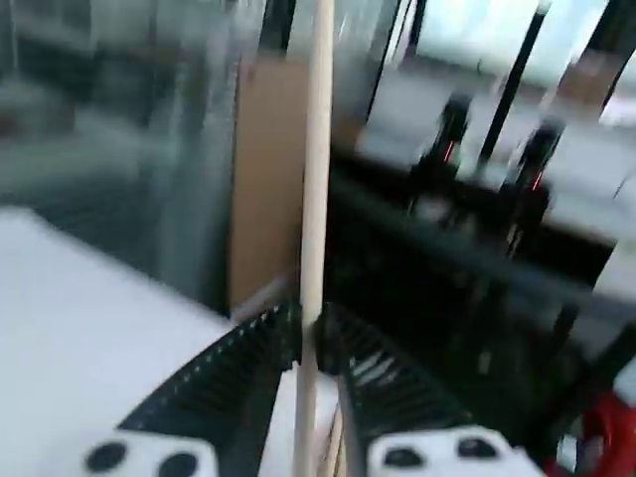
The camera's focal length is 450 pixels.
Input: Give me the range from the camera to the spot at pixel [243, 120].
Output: Around 117.5 cm.
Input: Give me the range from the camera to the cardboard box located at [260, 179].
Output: Around 132.8 cm.
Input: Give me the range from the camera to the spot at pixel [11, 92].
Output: Around 78.1 cm.
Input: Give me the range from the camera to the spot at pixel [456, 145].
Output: Around 125.2 cm.
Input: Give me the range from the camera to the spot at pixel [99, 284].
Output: Around 60.1 cm.
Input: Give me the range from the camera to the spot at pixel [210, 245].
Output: Around 134.8 cm.
